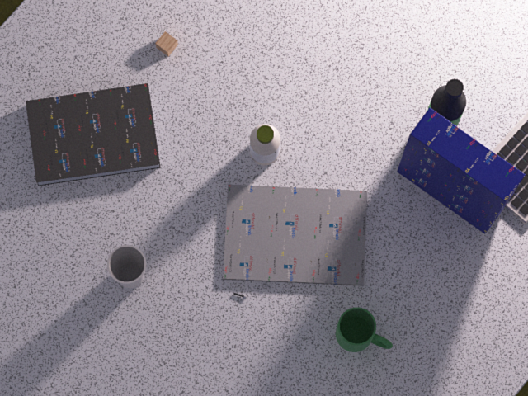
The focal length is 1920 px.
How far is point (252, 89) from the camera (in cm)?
343.8
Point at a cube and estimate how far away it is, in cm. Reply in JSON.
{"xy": [167, 44], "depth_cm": 342.5}
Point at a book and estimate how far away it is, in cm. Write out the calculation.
Pixel: (92, 134)
Opposite edges: (31, 143), (153, 125)
Span in the image = sqrt((153 - 31)^2 + (143 - 125)^2) = 123 px
True span ≈ 21.8 cm
Depth = focal length * true span / span in the image = 1920 * 21.8 / 123 = 340.3 cm
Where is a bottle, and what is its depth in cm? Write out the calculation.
Pixel: (450, 101)
Opposite edges: (434, 92), (465, 106)
Span in the image = sqrt((465 - 434)^2 + (106 - 92)^2) = 34 px
True span ≈ 5.8 cm
Depth = focal length * true span / span in the image = 1920 * 5.8 / 34 = 327.5 cm
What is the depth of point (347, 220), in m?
3.379
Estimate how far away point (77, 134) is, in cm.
338.9
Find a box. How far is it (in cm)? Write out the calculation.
Pixel: (458, 171)
Opposite edges: (409, 137), (505, 204)
Span in the image = sqrt((505 - 409)^2 + (204 - 137)^2) = 117 px
True span ≈ 19.1 cm
Depth = focal length * true span / span in the image = 1920 * 19.1 / 117 = 313.4 cm
